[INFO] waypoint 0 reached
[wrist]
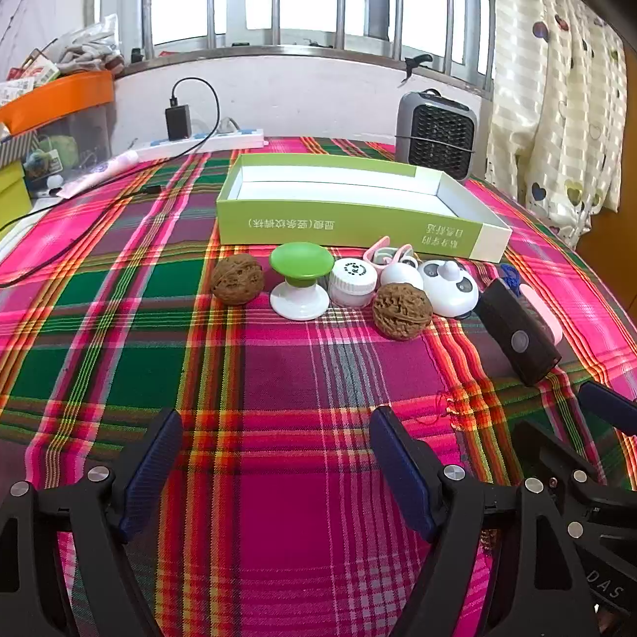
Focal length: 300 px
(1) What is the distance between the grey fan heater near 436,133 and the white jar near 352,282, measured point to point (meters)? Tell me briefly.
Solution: 0.316 m or so.
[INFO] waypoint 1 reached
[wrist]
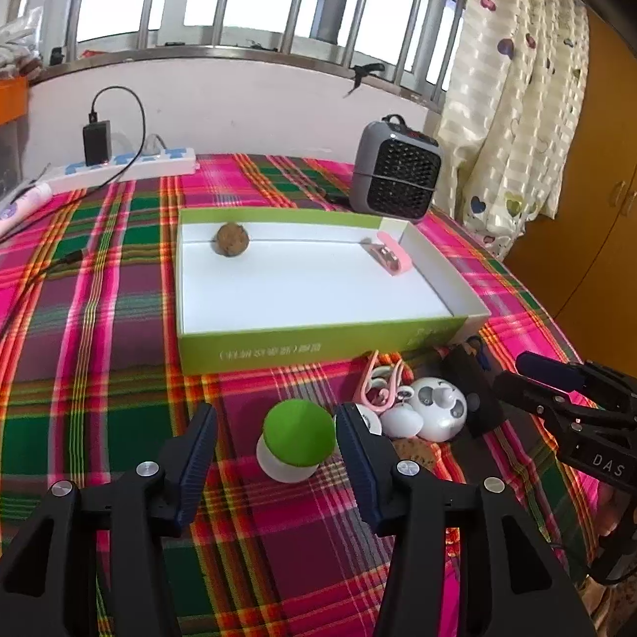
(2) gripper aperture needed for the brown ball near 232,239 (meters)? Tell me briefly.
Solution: Close to 0.030 m.
